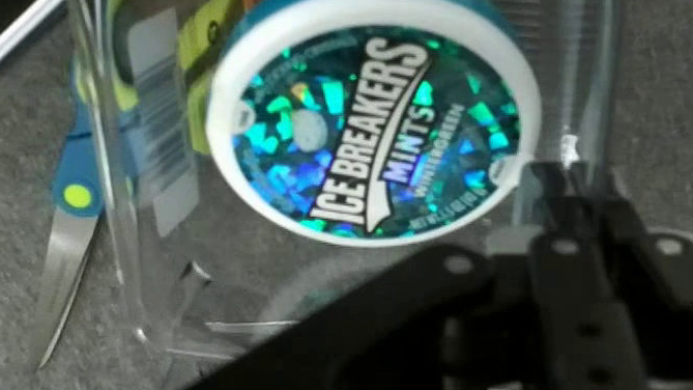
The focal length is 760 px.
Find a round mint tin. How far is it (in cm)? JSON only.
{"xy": [374, 110], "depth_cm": 16.3}
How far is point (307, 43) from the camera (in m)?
0.154
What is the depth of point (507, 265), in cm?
12.9
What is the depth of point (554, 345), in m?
0.094
